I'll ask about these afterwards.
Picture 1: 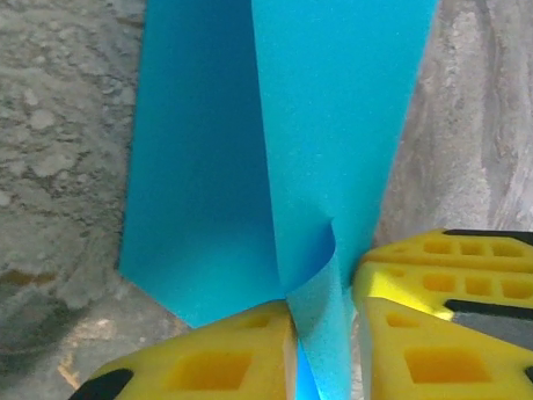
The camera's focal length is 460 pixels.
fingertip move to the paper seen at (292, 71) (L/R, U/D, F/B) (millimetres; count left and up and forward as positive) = 8, 42, 39
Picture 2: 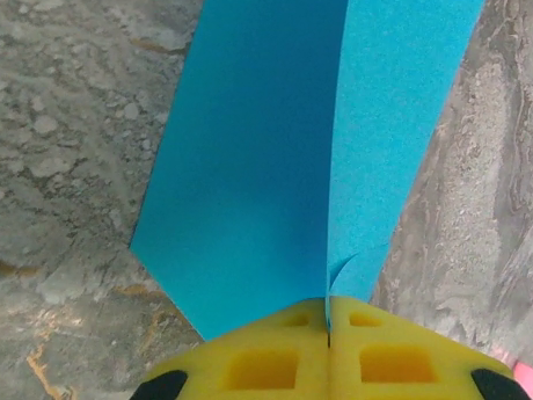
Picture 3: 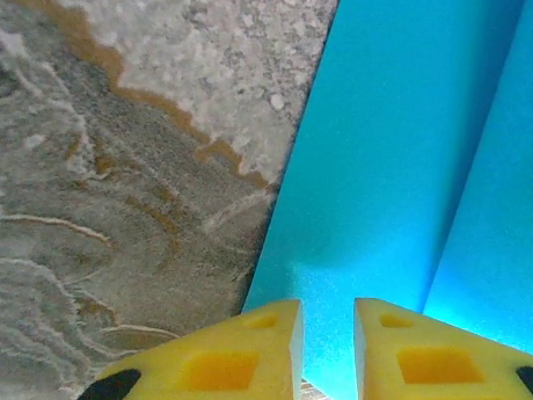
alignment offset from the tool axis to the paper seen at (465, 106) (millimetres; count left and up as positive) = -31, 37
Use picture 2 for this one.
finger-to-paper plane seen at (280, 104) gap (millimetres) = 45
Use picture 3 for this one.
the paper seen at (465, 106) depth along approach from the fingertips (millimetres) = 28
